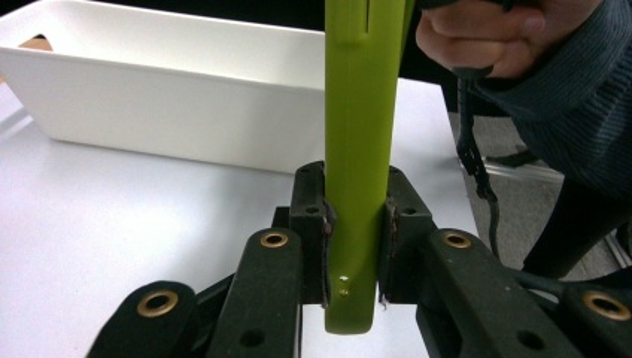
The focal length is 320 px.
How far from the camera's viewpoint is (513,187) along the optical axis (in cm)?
126.8

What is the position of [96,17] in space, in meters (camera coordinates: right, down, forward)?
(-0.204, -0.151, 0.298)

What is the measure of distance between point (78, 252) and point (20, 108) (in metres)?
0.209

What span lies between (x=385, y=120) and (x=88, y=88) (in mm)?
258

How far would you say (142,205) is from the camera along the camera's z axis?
0.258 metres

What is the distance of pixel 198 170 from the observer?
28.8cm

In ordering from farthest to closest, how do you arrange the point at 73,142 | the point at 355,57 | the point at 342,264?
the point at 73,142 > the point at 342,264 > the point at 355,57

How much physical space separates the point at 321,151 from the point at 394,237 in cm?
19.3

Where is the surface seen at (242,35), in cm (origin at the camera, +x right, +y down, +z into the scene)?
(-6.7, -13.1, 29.2)

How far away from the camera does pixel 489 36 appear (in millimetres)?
175

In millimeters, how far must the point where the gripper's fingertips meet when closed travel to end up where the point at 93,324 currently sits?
184

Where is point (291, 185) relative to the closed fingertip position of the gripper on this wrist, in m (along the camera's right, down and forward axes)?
(-0.031, -0.002, 0.174)

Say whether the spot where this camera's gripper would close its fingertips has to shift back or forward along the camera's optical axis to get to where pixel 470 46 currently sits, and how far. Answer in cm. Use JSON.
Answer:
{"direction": "forward", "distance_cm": 6.8}

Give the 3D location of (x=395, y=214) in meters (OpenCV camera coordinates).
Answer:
(0.019, 0.008, 0.078)

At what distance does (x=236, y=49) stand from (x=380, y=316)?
25.8 centimetres

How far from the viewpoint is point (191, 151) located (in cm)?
28.3

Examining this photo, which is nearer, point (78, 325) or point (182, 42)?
point (78, 325)

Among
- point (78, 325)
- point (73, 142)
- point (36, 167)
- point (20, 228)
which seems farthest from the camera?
point (73, 142)

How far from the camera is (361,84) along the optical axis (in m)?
0.073

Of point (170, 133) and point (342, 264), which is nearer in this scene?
point (342, 264)

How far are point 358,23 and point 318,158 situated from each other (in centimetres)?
20.6

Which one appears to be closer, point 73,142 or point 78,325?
point 78,325

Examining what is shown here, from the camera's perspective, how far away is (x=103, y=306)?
0.202m

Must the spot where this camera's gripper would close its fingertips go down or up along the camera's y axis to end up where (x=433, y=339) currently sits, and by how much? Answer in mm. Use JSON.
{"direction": "down", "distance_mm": 27}

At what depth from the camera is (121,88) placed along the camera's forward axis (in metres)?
0.240

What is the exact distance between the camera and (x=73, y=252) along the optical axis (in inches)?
8.83

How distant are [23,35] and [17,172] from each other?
0.115 m
